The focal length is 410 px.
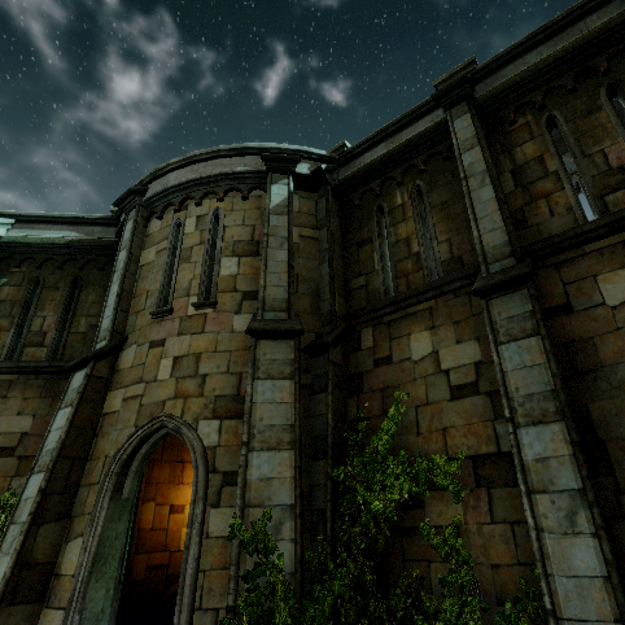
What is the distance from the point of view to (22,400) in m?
10.3

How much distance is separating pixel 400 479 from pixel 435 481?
570 mm

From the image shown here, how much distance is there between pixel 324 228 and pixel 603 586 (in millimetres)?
7662

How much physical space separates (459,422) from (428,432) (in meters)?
0.54

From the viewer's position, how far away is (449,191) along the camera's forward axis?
315 inches

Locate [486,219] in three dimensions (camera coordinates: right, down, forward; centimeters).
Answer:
(297, -159, 676)

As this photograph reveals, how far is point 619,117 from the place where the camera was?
20.4 ft

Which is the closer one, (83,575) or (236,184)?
(83,575)

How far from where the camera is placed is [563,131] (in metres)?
6.78

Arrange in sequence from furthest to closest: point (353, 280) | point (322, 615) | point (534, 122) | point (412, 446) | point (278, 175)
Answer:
1. point (278, 175)
2. point (353, 280)
3. point (534, 122)
4. point (412, 446)
5. point (322, 615)

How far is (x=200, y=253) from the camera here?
9367mm

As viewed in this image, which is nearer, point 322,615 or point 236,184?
point 322,615

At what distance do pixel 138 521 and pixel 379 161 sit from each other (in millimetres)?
11916

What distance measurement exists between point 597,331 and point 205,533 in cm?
641

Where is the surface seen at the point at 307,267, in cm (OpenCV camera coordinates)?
(-7, -101, 912)

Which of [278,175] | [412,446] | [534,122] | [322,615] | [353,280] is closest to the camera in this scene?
[322,615]

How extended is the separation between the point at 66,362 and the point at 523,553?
1033cm

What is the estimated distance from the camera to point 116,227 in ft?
41.2

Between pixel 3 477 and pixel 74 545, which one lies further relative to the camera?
pixel 3 477

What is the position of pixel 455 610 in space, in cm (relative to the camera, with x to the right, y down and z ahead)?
(176, 360, 509)

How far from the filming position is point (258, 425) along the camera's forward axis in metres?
6.80

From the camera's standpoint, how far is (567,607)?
4.18 m

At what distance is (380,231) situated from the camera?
895 cm
